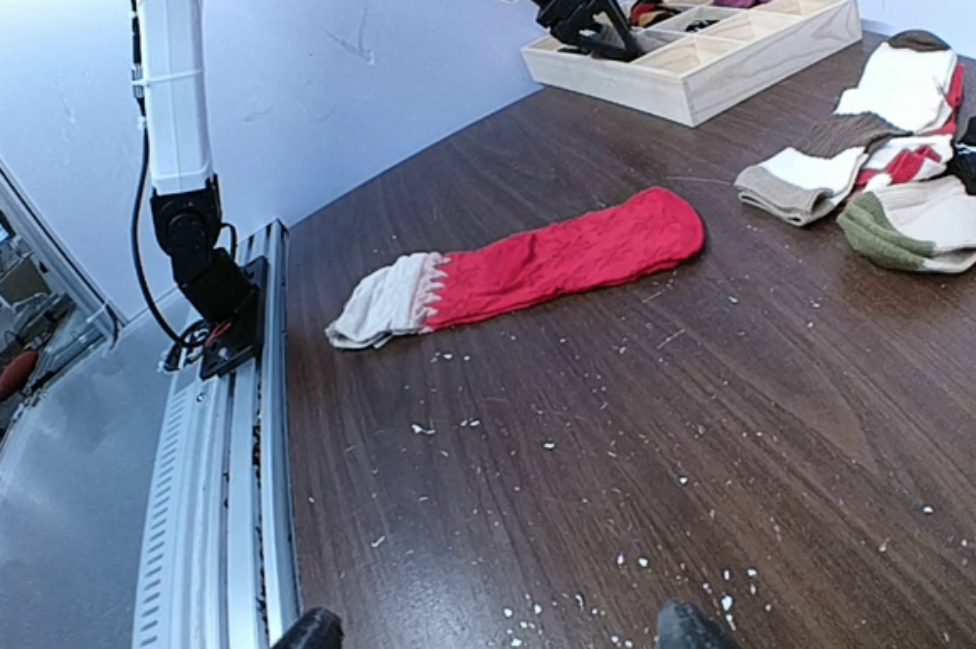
On which side of the sock seen at (917,226), left or right as the camera sees it, should a brace go so it doesn't tip when the gripper pushes it sideways? -> right
If you kept only the pixel columns with index below width / 2, would the part of the red fabric seen at (635,239) still be visible? -> no
